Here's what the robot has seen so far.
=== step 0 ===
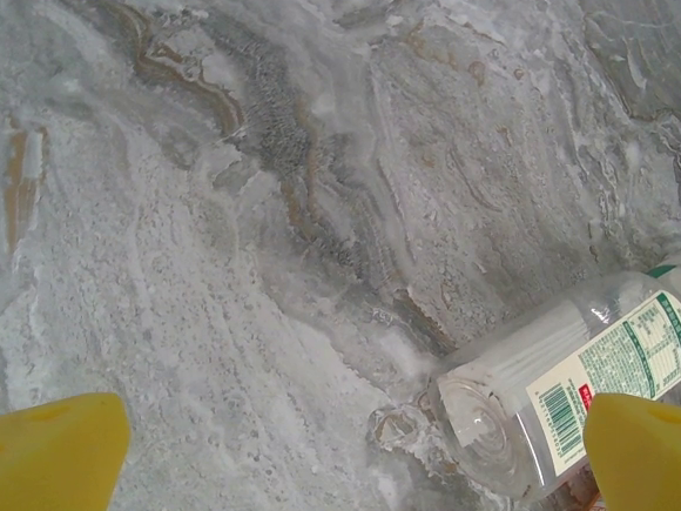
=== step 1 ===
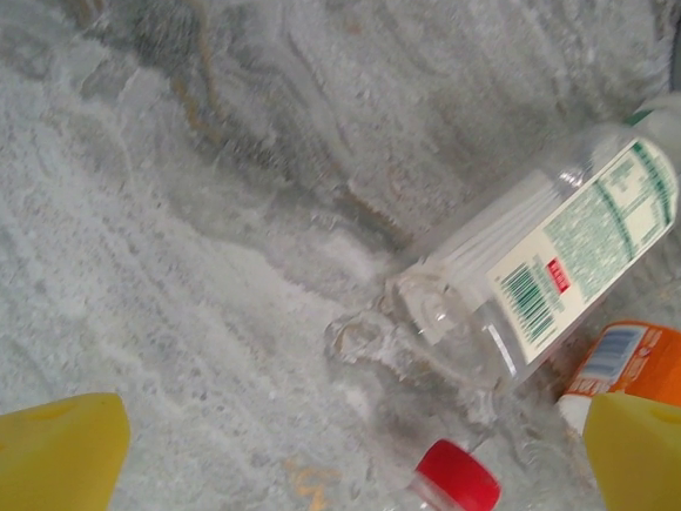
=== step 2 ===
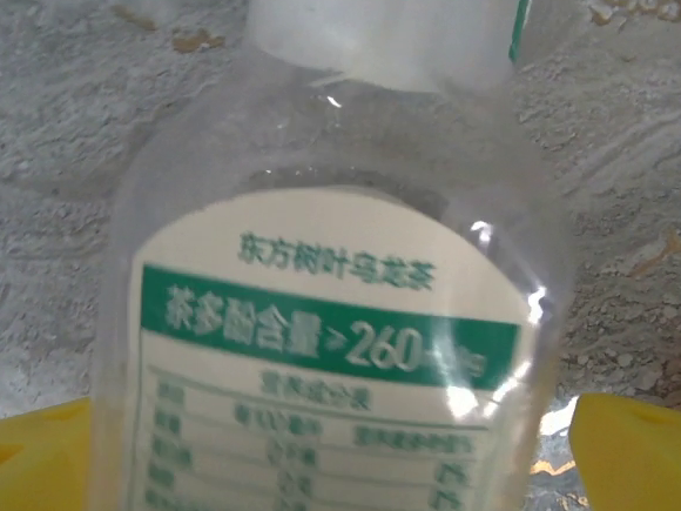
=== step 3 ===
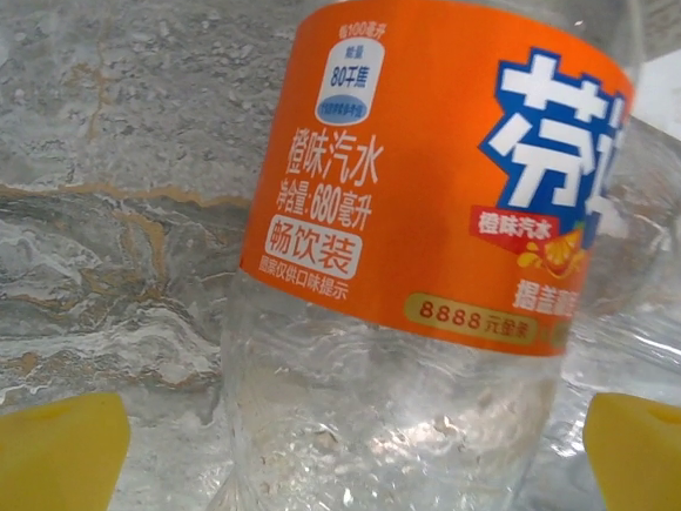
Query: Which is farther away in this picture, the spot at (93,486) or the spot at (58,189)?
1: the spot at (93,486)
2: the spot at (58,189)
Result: 2
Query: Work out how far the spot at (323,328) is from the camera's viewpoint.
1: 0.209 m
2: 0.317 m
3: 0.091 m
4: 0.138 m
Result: 4
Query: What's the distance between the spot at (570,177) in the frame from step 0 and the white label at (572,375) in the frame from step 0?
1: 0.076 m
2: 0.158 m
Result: 2
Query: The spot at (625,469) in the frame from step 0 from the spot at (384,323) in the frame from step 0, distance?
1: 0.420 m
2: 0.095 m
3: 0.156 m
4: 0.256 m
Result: 3
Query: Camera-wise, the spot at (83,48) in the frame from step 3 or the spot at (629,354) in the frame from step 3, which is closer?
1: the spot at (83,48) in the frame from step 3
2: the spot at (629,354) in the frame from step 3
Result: 1
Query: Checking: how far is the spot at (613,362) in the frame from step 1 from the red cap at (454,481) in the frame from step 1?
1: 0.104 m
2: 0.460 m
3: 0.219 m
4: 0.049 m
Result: 1
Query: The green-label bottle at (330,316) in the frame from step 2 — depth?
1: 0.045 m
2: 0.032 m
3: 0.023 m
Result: 1
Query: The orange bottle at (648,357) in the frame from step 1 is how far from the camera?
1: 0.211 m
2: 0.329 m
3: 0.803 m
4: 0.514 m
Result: 1
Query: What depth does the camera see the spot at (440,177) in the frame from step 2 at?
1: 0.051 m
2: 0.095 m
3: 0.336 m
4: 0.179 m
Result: 2
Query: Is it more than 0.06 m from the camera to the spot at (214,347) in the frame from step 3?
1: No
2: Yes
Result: 2
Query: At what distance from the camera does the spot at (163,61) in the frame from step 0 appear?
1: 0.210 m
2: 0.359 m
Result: 1
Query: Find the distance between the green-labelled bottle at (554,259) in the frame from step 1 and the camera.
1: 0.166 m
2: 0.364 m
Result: 1
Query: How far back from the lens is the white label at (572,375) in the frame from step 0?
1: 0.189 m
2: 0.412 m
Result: 1
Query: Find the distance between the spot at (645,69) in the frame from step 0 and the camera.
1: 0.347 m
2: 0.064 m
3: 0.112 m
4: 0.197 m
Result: 1
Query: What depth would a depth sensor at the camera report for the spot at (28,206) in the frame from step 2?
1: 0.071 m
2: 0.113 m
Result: 2
